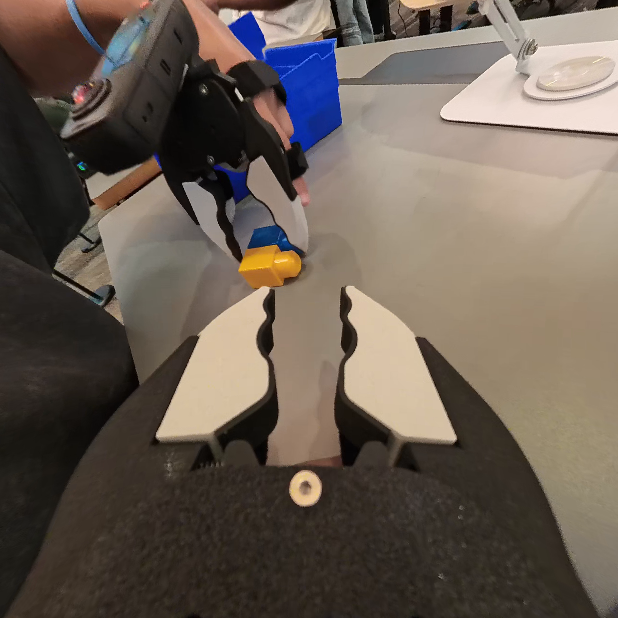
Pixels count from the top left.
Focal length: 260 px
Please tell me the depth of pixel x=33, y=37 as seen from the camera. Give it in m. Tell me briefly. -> Along the camera's viewing axis, pixel x=33, y=37 is 0.215 metres out.
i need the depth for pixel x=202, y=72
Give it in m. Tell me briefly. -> The distance from the camera to pixel x=202, y=72 is 0.162 metres.
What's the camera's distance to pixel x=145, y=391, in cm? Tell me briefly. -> Measured from the camera, pixel x=145, y=391 is 7.2 centimetres away.
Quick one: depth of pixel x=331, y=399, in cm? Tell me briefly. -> The depth of pixel x=331, y=399 is 19.6 centimetres.
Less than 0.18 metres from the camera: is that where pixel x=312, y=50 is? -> no
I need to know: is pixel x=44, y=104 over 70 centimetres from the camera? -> no
